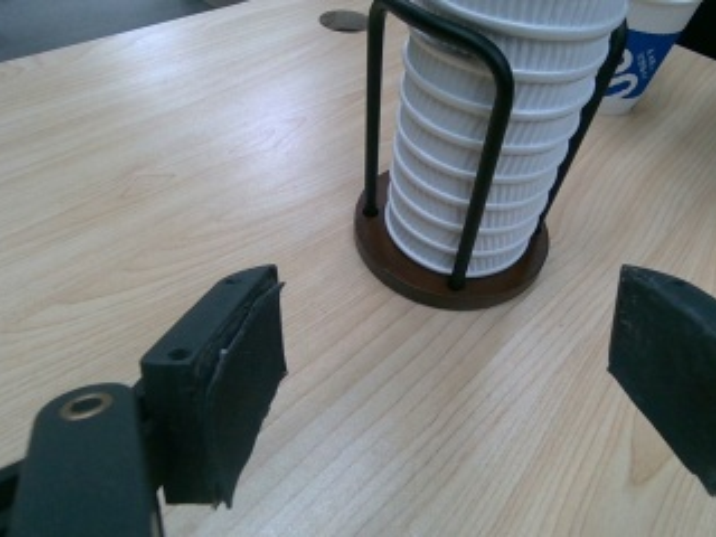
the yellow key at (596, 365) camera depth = No yellow key in this image.
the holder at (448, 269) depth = 0.24 metres.
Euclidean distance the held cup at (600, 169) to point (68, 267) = Not in this picture.
